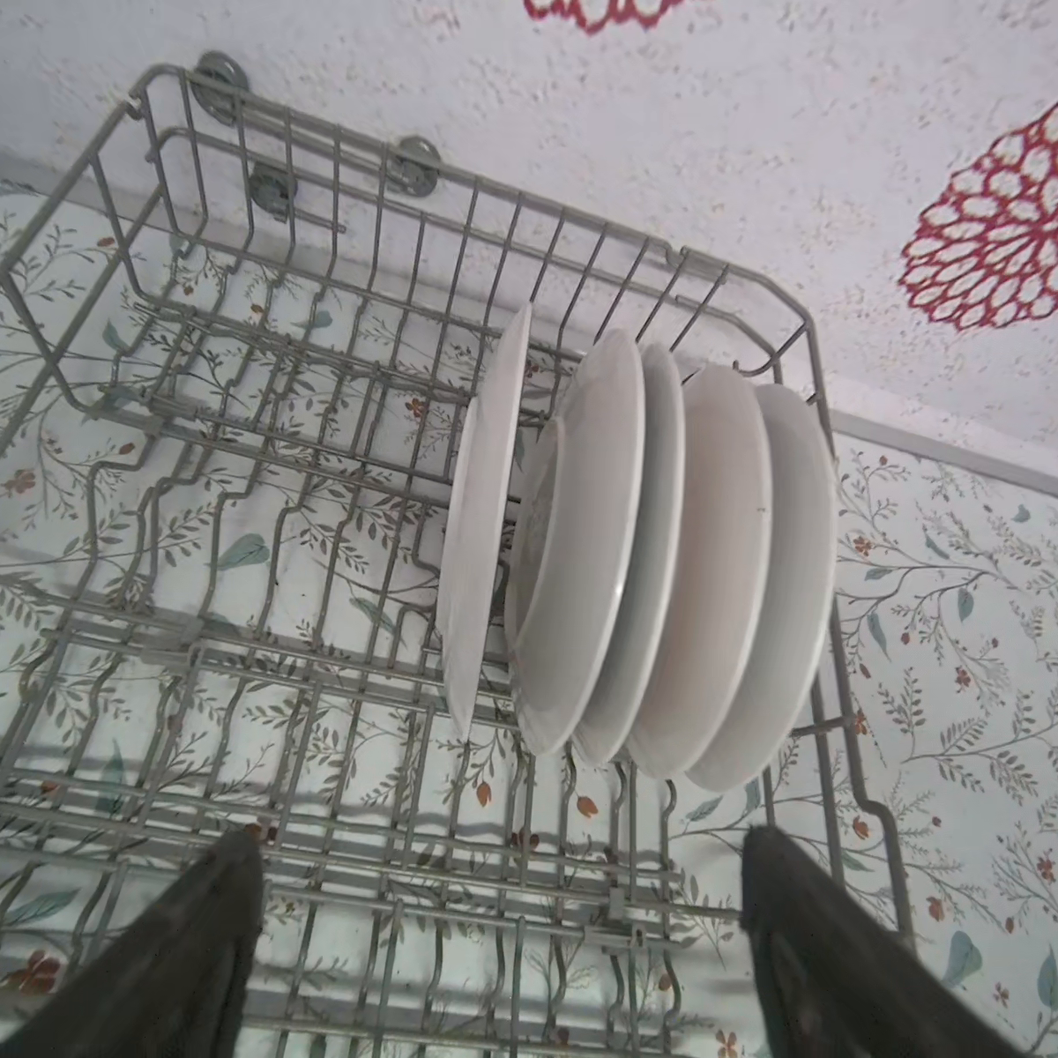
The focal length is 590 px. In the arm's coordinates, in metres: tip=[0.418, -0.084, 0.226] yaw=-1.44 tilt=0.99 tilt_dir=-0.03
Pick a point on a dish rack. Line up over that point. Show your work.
Dish rack: at (520, 857)
Where the gripper would land: (394, 872)
Gap right in the picture ≈ 0.060 m
Gap up in the picture ≈ 0.006 m
Picture right, in the arm's axes = (cos(yaw), sin(yaw)) = (cos(-1.44), sin(-1.44)) = (0.130, -0.991)
Picture up, in the arm's axes = (-sin(yaw), cos(yaw)) = (0.991, 0.130)
Move = gap right * picture right + gap up * picture up = 0.060 * (0.130, -0.991) + 0.006 * (0.991, 0.130) = (0.014, -0.059) m
Goal = tip + move = (0.418, -0.084) + (0.014, -0.059) = (0.432, -0.143) m
Length of the move = sqrt(0.014^2 + (-0.059)^2) = 0.061 m
Lined up already (within 0.02 m)? 0.061 >= 0.02, so no
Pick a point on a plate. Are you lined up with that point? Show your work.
Plate: at (785, 659)
Where the gripper would land: (394, 872)
Gap right in the picture ≈ 0.117 m
Gap up in the picture ≈ 0.059 m
Picture right, in the arm's axes = (cos(yaw), sin(yaw)) = (cos(-1.44), sin(-1.44)) = (0.130, -0.991)
Picture up, in the arm's axes = (-sin(yaw), cos(yaw)) = (0.991, 0.130)
Move = gap right * picture right + gap up * picture up = 0.117 * (0.130, -0.991) + 0.059 * (0.991, 0.130) = (0.074, -0.108) m
Goal = tip + move = (0.418, -0.084) + (0.074, -0.108) = (0.492, -0.192) m
Length of the move = sqrt(0.074^2 + (-0.108)^2) = 0.131 m
Lined up (within 0.02 m)? 0.131 >= 0.02, so no
